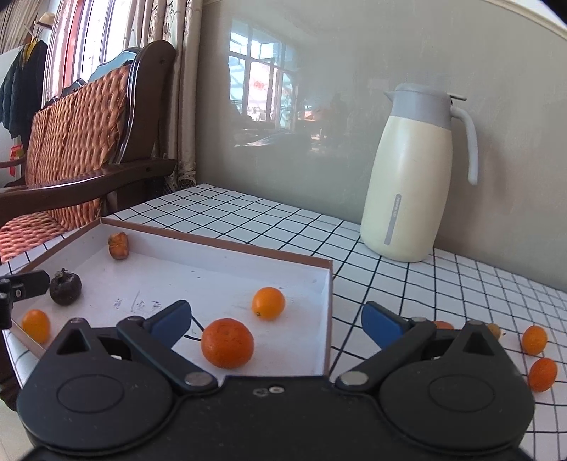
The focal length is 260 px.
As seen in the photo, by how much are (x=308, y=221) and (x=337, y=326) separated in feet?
0.87

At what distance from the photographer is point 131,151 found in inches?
22.02

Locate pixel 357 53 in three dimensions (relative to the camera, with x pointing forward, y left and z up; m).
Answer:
(0.412, -0.159, 0.374)

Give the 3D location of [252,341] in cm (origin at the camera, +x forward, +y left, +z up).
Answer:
(19.7, 2.0, -7.8)

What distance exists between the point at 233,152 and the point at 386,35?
0.46m

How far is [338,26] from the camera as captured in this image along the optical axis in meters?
0.40

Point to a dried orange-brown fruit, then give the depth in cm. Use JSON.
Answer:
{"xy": [119, 245], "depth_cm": 30.4}

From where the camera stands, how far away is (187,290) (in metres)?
0.28

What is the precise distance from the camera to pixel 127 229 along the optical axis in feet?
1.05

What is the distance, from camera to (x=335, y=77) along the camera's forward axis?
0.46m

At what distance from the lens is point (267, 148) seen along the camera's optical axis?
589 mm

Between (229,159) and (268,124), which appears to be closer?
(268,124)

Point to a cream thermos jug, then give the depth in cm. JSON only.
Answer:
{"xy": [416, 174], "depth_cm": 32.8}

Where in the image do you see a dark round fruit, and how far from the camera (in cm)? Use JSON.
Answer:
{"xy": [65, 286], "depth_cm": 21.7}

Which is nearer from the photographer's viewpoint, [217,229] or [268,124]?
[217,229]

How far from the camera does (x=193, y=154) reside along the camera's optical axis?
0.67 meters

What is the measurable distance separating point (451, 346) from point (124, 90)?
0.76 metres

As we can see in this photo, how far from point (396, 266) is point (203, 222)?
32.7cm

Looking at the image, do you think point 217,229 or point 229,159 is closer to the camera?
point 217,229

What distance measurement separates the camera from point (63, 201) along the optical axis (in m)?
0.39
